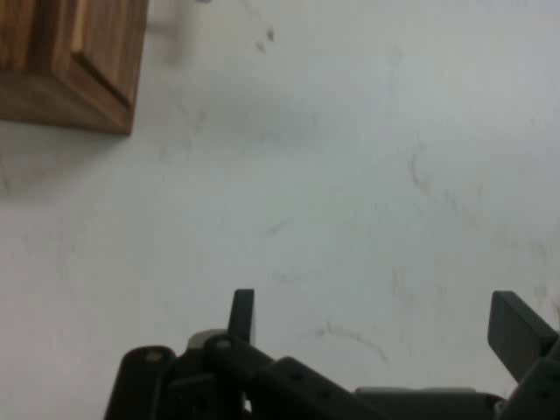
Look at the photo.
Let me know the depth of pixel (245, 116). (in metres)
0.382m from the camera.

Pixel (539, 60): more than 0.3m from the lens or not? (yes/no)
yes

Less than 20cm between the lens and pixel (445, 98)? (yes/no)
no

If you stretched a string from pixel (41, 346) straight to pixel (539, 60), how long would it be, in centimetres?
That's roughly 41.1cm.

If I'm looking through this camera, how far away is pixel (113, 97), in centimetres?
Maybe 33.3cm.

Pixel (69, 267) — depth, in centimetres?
I'd say 38.1cm.

